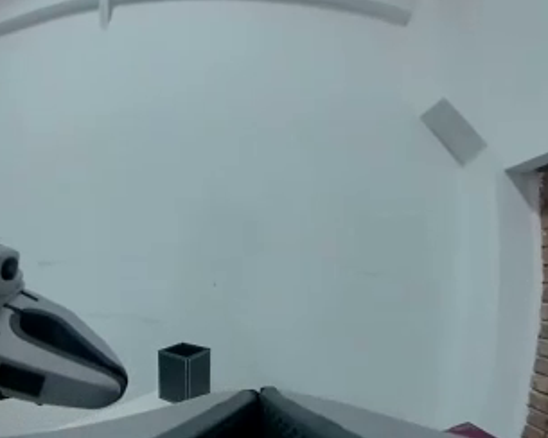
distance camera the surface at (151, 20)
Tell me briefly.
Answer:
1.004 m or so.
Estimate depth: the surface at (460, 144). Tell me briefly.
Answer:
Estimated at 0.970 m.
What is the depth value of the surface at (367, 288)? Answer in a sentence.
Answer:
Its depth is about 0.906 m.
